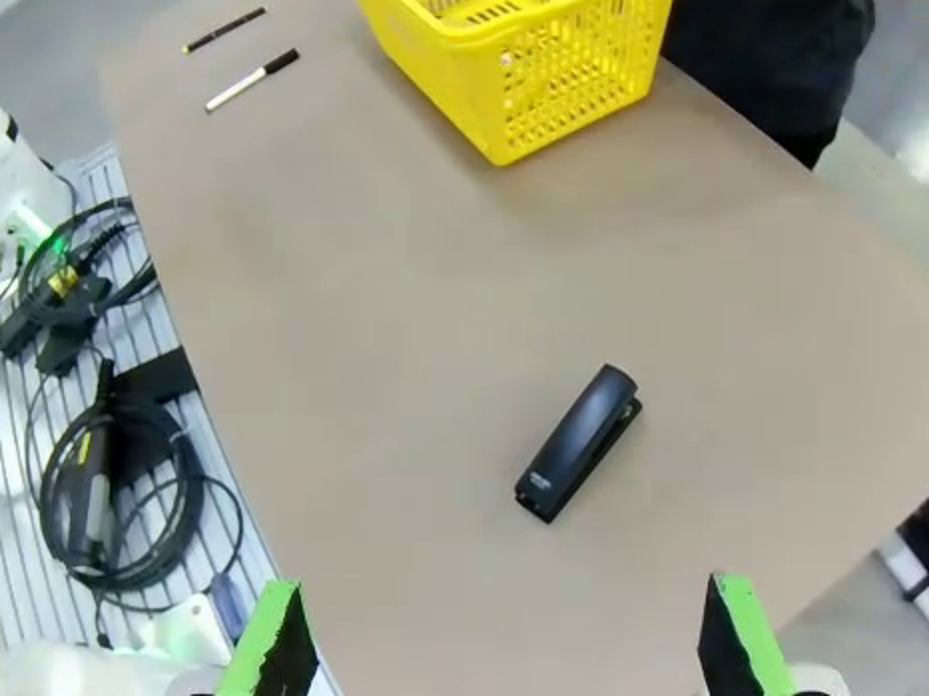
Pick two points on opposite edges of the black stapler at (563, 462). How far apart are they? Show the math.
Real size ≈ 11.8 cm
Edges: (527, 510), (629, 377)
Size in pixels = sqrt((629 - 527)^2 + (510 - 377)^2) = 168 px
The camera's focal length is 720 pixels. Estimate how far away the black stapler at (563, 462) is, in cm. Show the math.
Depth = focal length * real size / size in pixels = 720 * 11.8 / 168 = 50.6 cm
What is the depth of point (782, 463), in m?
0.515
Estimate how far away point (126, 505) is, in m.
0.724
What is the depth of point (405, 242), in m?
0.664
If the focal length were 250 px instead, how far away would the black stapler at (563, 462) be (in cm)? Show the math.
Depth = focal length * real size / size in pixels = 250 * 11.8 / 168 = 17.6 cm
